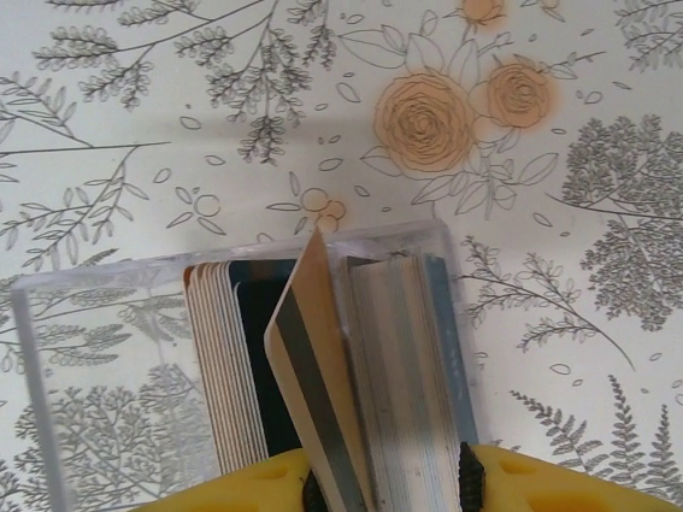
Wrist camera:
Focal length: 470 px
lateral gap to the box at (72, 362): 104 mm left
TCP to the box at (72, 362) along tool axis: 59 mm
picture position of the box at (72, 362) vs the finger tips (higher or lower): higher
